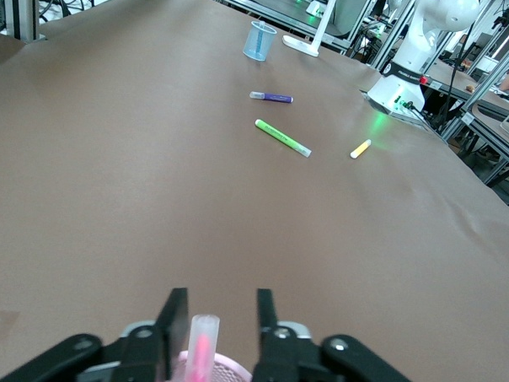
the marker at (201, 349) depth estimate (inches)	6
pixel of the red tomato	Not in this picture.
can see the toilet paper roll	NO.
